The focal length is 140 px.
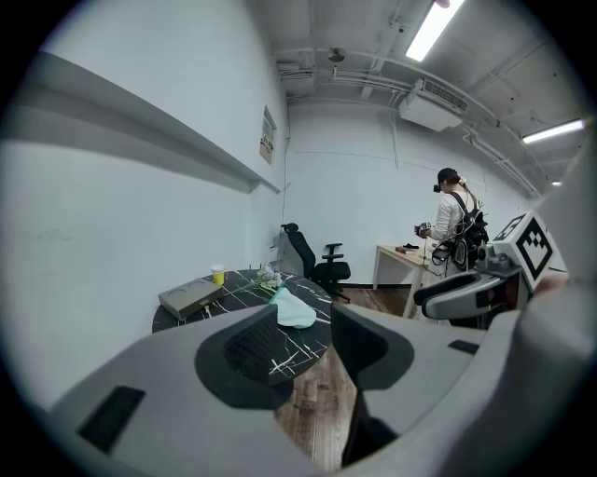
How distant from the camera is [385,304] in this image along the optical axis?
5.546 ft

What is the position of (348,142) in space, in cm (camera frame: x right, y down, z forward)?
(71.5, -146.8, 185.7)

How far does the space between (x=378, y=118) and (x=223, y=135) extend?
245.5 cm

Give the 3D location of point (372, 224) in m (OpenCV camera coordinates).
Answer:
(1.077, -0.205, 2.001)

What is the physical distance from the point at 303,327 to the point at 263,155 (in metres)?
1.53

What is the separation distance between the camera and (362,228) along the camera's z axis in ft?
6.65

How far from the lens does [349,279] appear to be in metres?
2.17

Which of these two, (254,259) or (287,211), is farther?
(287,211)

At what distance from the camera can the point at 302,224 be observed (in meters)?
2.10

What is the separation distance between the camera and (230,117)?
64.1 centimetres

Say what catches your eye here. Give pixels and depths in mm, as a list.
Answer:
- pouch (295,313): 460 mm

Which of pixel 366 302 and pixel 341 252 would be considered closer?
pixel 366 302

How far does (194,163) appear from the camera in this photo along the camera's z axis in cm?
62.9

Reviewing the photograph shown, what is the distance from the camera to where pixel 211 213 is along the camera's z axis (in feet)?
2.76

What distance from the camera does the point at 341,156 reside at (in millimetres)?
1901

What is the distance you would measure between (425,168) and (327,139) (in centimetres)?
173.1

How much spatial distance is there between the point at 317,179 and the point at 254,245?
4.321ft

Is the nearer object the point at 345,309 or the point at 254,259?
the point at 345,309
